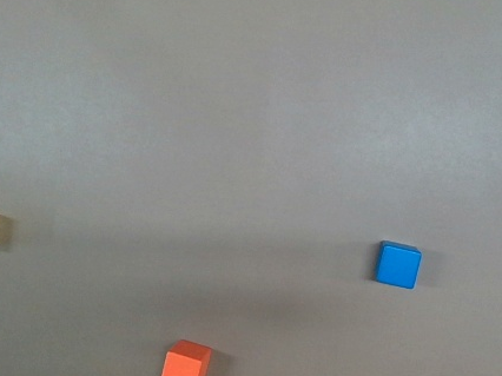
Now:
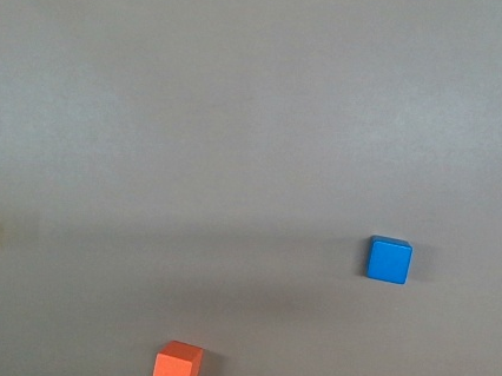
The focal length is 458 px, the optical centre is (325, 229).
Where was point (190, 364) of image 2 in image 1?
[199, 363]
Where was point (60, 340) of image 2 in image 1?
[70, 336]
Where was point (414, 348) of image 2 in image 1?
[420, 352]
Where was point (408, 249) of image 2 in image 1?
[417, 254]
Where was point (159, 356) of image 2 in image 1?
[169, 354]
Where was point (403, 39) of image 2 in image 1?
[417, 50]
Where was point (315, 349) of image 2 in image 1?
[322, 351]
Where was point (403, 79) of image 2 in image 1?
[416, 89]
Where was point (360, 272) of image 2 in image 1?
[369, 277]
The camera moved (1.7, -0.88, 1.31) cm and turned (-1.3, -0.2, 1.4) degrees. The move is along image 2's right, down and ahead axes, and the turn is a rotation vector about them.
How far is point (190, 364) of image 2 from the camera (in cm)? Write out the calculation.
Match in image 1: (199, 363)
Lens distortion: small
With the camera's turn undone = (199, 363) rotated by (1.3, 0.2, -1.4) degrees = (205, 355)
Parallax in x = 205 - 190 = 15 px
Pixels from centre = 205 - 325 = -120 px
Depth = (focal length · move right - pixels from centre · move ahead) / parallax = (458 · 1.7 - (-120) · 1.31) / 15 = (778.6 - (-157.2)) / 15 = 935.8 / 15 = 62.4 cm
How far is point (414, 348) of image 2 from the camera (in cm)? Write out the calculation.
Match in image 1: (420, 352)
Lens distortion: small
With the camera's turn undone = (420, 352) rotated by (1.3, 0.2, -1.4) degrees = (424, 339)
Parallax in x = 424 - 414 = 10 px
Pixels from centre = 424 - 325 = 99 px
Depth = (focal length · move right - pixels from centre · move ahead) / parallax = (458 · 1.7 - 99 · 1.31) / 10 = (778.6 - 129.69) / 10 = 648.91 / 10 = 64.9 cm
